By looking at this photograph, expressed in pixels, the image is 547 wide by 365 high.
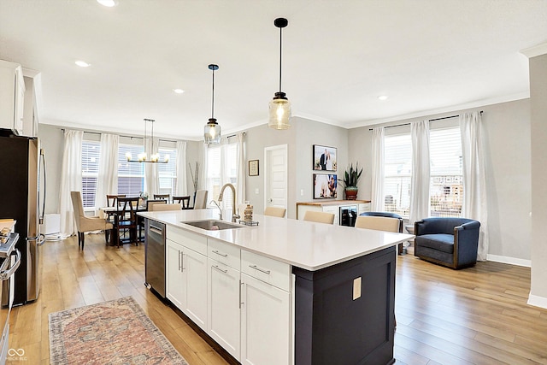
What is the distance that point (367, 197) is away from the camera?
6.45 meters

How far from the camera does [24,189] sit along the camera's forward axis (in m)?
2.84

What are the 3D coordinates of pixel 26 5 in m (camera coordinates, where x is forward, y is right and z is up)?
(2.27, -2.01, 1.44)

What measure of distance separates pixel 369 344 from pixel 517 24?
303 cm

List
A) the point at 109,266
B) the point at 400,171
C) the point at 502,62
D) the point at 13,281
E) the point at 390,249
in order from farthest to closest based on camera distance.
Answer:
1. the point at 400,171
2. the point at 109,266
3. the point at 502,62
4. the point at 13,281
5. the point at 390,249

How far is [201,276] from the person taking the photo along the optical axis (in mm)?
2297

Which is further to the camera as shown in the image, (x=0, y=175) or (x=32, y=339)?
(x=0, y=175)

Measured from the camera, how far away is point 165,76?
12.3 ft

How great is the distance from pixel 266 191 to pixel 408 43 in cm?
413

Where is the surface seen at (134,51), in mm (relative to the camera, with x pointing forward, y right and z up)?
(3051, -1521, 1432)

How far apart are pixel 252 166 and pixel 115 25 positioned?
436 centimetres

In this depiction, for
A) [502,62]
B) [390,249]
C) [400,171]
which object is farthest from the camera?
[400,171]

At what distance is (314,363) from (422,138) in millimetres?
5198

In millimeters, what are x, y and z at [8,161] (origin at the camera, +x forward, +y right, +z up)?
(2781, -2641, 213)

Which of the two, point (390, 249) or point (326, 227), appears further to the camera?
point (326, 227)

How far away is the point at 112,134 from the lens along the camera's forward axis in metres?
7.26

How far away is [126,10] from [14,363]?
2.81 m

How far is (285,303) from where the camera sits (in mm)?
1519

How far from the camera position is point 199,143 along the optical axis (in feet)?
29.3

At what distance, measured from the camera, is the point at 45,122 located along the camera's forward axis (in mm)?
6426

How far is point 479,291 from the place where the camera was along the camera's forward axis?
336 centimetres

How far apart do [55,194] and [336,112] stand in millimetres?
6758
